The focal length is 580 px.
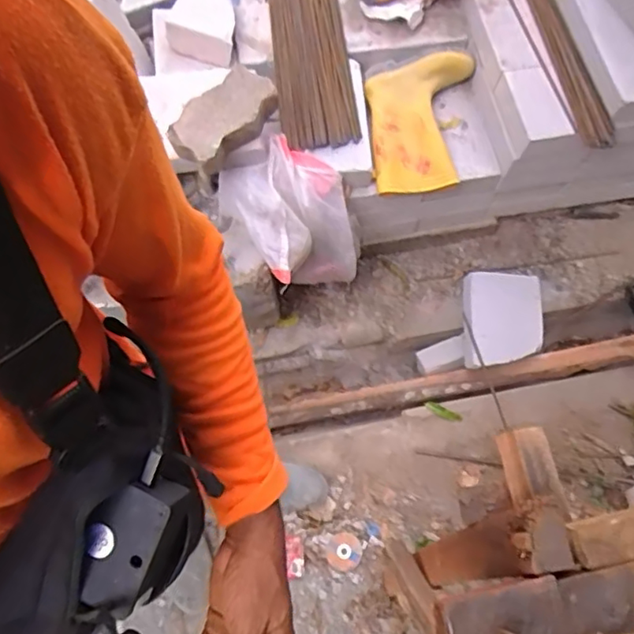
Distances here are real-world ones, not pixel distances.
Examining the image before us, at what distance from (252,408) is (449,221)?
119.1 centimetres

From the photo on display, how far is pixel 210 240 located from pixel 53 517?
0.214m

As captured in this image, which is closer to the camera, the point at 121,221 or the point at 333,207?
the point at 121,221

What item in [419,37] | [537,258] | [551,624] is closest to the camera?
[551,624]

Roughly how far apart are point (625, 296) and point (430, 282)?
1.866 feet

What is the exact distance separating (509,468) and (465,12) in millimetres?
1286

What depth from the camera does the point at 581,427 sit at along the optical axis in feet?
4.946

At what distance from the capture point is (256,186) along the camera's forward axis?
4.118 feet

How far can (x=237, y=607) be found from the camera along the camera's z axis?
45.4cm

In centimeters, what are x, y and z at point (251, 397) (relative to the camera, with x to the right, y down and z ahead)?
(-5.5, 6.8, 48.8)

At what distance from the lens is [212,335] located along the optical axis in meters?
0.464

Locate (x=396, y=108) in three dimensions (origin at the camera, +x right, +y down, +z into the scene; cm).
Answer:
(19.6, -51.4, 140.7)

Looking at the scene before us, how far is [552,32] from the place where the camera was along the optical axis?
1389 millimetres

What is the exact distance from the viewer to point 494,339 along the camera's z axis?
1502 mm

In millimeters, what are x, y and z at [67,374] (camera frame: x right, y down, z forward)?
(-121, 28, 283)

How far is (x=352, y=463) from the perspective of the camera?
1470 millimetres

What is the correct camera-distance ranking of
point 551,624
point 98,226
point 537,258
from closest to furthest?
1. point 98,226
2. point 551,624
3. point 537,258

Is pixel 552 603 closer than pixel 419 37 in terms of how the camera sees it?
Yes

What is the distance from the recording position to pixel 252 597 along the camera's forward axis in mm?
454

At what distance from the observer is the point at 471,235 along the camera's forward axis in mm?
1626

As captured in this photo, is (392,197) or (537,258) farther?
(537,258)

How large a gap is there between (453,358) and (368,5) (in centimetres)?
94.7

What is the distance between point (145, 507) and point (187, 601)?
3.520 feet
